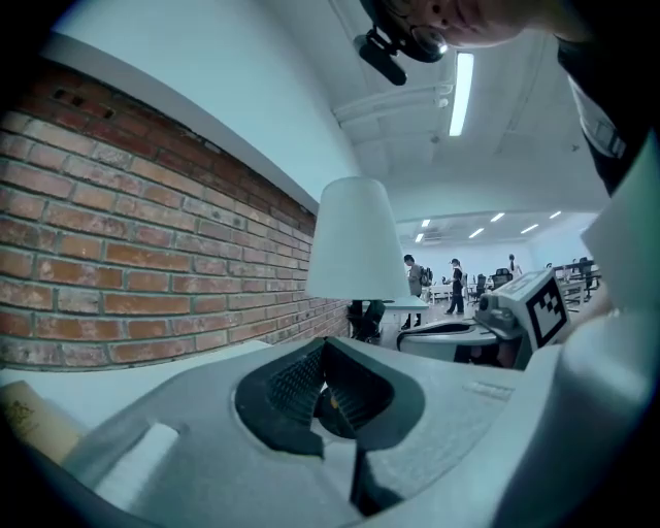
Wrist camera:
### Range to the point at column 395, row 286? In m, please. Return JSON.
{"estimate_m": 0.18}

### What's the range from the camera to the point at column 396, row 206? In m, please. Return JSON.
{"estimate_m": 2.67}

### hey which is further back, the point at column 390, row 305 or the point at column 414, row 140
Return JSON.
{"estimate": "point at column 414, row 140"}

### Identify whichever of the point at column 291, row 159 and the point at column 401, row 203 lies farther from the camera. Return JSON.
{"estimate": "point at column 401, row 203"}

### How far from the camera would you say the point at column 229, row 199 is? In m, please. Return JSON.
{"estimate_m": 0.49}

